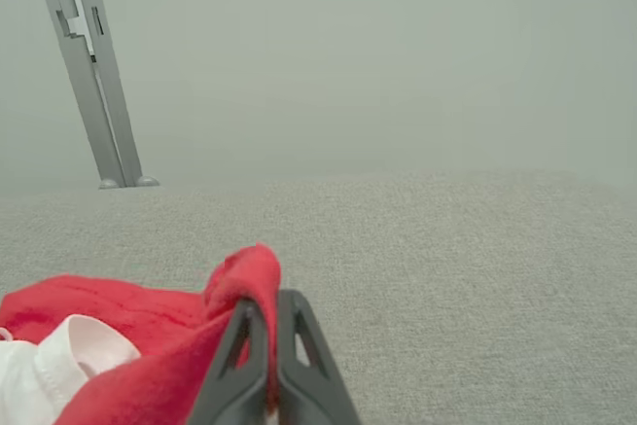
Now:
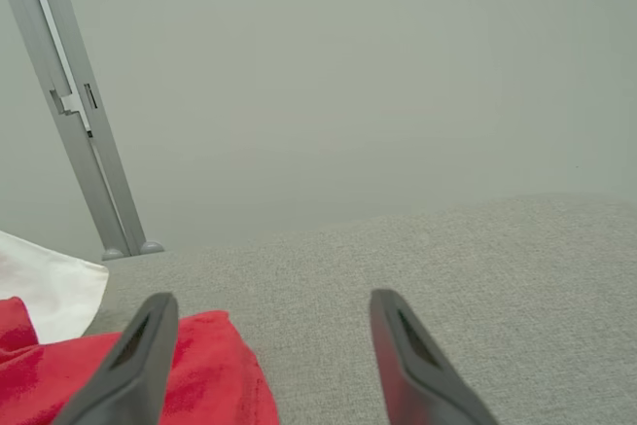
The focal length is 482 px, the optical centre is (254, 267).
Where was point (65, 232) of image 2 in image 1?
[61, 158]
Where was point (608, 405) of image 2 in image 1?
[540, 357]
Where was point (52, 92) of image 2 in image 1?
[58, 13]
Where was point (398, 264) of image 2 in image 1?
[378, 217]
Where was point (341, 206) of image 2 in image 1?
[337, 159]
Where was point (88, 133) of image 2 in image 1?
[92, 58]
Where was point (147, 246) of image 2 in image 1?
[143, 180]
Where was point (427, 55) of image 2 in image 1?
[439, 15]
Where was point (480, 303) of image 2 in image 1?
[446, 261]
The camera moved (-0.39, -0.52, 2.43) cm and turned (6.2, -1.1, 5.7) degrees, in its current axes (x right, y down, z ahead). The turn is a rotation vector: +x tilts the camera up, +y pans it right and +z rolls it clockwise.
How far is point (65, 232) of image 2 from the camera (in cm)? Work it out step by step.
In image 1: (61, 158)
Lens distortion: small
With the camera's turn undone = (61, 158) rotated by (-6.2, 1.1, -5.7) degrees = (68, 231)
Shift in x = 68 − 65 = 3 px, too small to triangulate
Depth ≈ 79.5 cm
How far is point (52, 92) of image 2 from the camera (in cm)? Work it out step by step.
In image 1: (58, 13)
Lens distortion: small
With the camera's turn undone = (58, 13) rotated by (-6.2, 1.1, -5.7) degrees = (57, 97)
Shift in x = 57 − 52 = 5 px, too small to triangulate
Depth ≈ 69.1 cm
